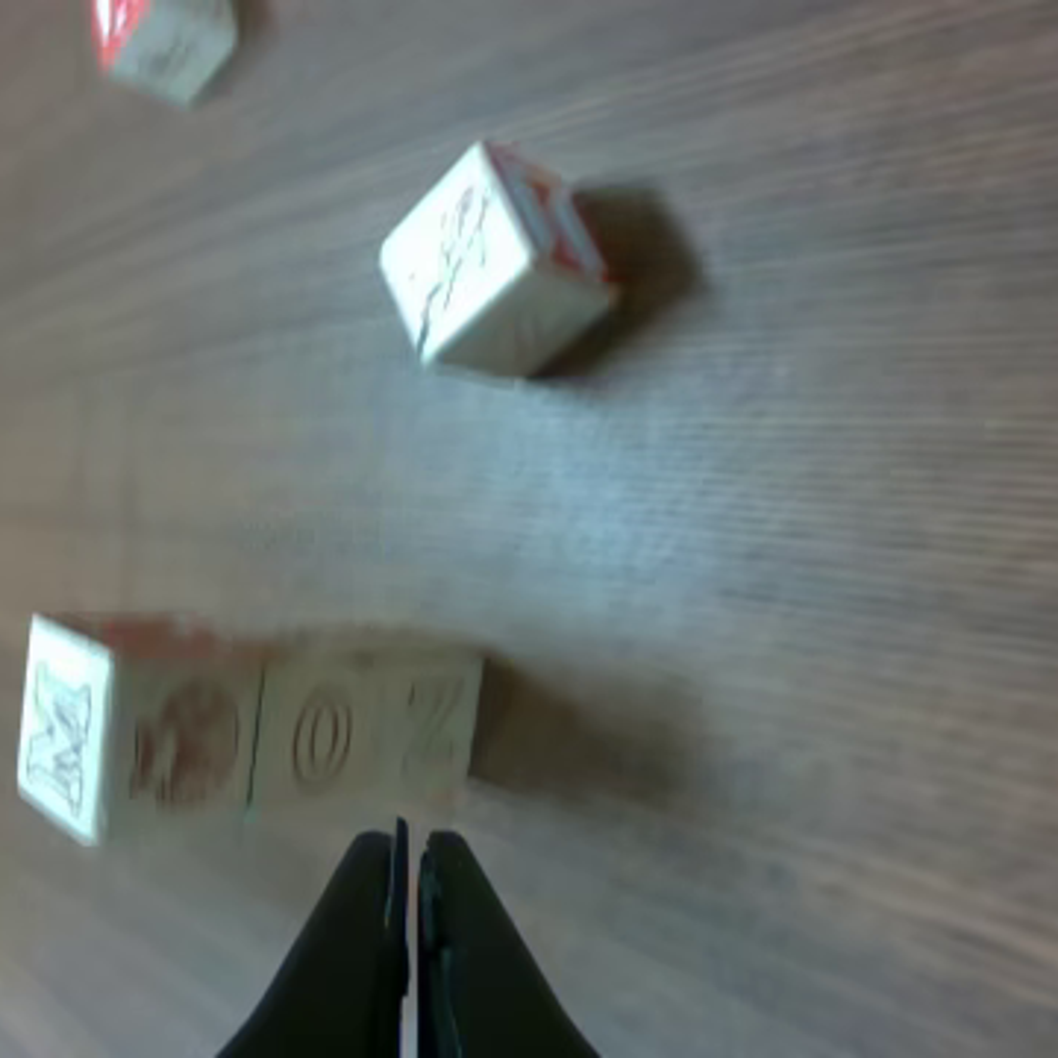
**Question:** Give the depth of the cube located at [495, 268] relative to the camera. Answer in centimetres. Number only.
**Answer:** 17.3

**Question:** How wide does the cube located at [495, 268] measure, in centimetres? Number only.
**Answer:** 4.1

